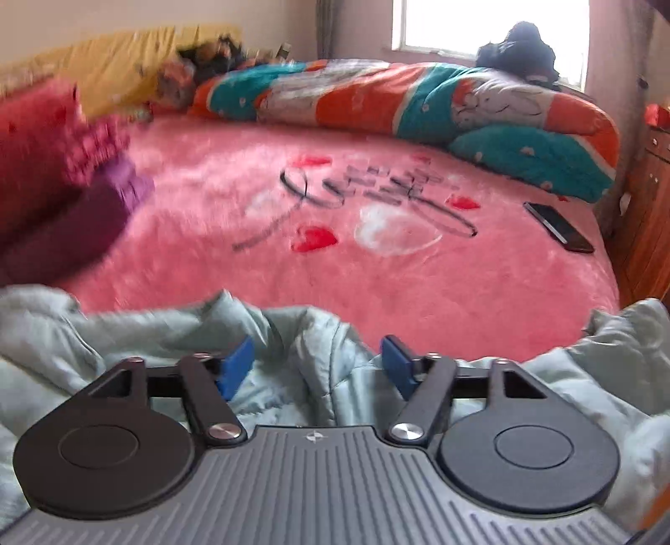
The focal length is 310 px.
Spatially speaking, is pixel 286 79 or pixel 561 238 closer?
pixel 561 238

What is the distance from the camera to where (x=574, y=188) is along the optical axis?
1.460ft

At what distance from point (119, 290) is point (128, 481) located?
256 millimetres

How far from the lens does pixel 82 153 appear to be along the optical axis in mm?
271

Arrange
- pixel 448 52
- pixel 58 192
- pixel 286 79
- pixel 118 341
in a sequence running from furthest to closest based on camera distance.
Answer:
pixel 448 52 > pixel 286 79 > pixel 58 192 > pixel 118 341

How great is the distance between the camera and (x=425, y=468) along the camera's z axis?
0.145 ft

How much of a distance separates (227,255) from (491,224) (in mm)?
293

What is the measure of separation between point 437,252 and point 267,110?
73.9 centimetres

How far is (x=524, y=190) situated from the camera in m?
0.440

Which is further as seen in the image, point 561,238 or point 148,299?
point 561,238

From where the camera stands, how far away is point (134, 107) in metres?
1.246

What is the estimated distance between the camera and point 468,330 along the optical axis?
0.192 metres

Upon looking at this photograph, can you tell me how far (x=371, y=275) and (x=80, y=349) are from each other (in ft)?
0.710

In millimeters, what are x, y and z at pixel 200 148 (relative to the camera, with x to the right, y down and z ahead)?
(-256, -252, 613)

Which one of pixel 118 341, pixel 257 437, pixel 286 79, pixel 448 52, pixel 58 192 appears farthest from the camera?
pixel 448 52

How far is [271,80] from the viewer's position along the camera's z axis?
0.842 m

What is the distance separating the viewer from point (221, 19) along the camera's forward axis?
57.43 inches

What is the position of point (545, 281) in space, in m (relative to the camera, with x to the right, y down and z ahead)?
(0.213, 0.017, 0.232)

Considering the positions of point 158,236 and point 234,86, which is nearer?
point 158,236

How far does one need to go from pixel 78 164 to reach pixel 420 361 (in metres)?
0.371

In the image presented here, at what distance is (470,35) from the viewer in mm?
1431

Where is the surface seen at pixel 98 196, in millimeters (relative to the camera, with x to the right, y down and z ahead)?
(-228, -71, 260)

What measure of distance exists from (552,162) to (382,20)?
1953 mm
